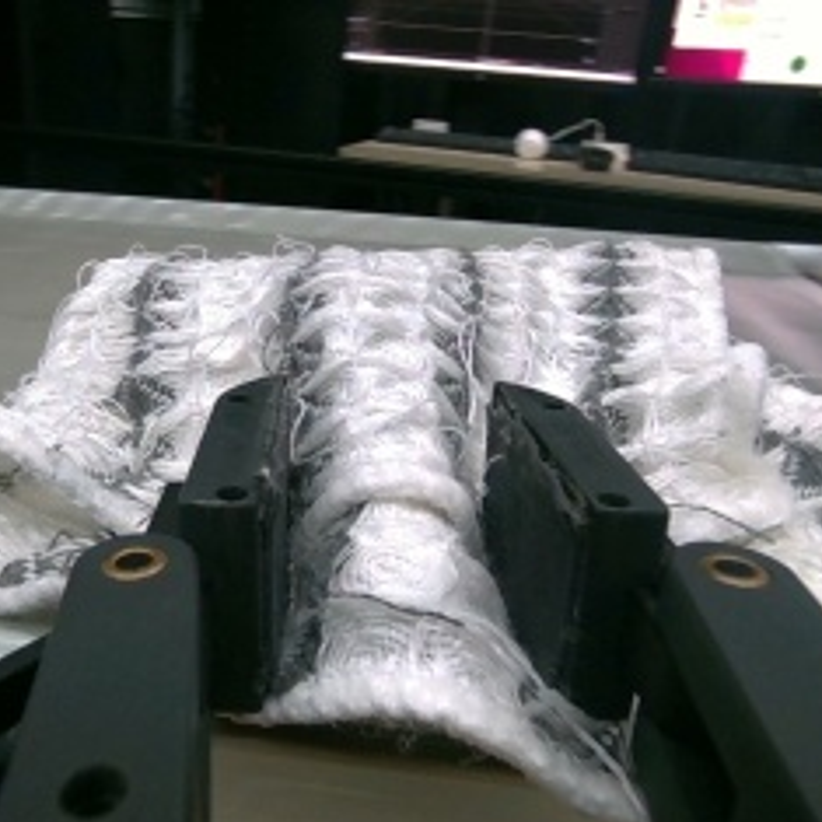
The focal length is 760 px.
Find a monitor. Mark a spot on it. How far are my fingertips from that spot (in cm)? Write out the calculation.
Where the fingertips would meet: at (387, 464), depth: about 11.2 cm
Monitor: at (557, 40), depth: about 146.2 cm
Ahead = object depth - fingertip depth = 146.2 - 11.2 = 135.0 cm
Right of the fingertips: about 43.7 cm
Down from the fingertips: about -74.0 cm
Straight-line distance = sqrt(ahead^2 + right^2 + down^2) = sqrt(135.0^2 + 43.7^2 + (-74.0)^2) = 160.0 cm
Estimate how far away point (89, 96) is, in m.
1.606
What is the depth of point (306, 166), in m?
1.222
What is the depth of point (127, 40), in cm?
179.2
